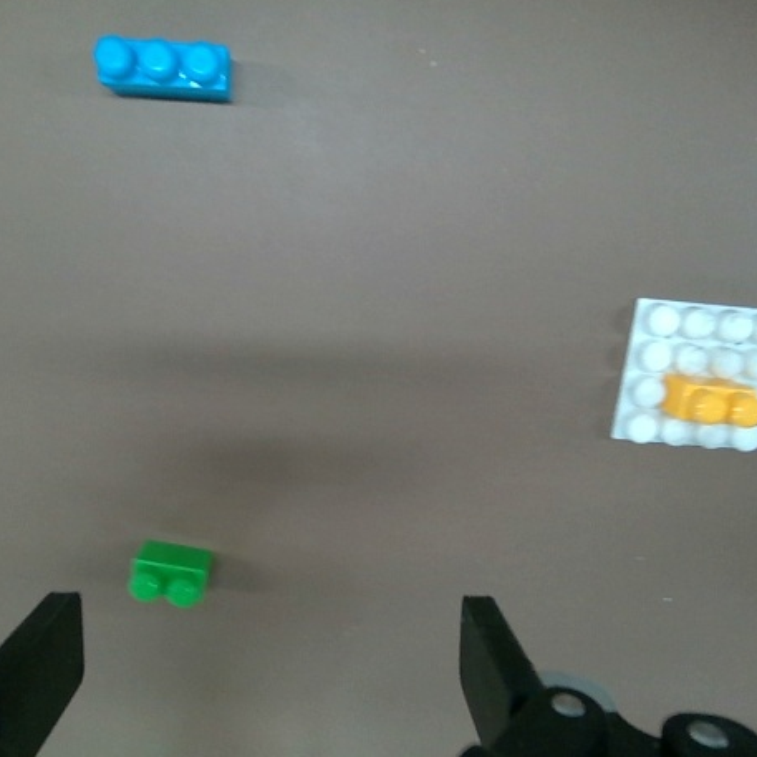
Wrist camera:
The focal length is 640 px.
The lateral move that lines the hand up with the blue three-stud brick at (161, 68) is 100 millimetres to the left.
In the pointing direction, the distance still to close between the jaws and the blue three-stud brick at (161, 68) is 317 millimetres.
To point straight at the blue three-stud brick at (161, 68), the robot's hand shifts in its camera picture up.
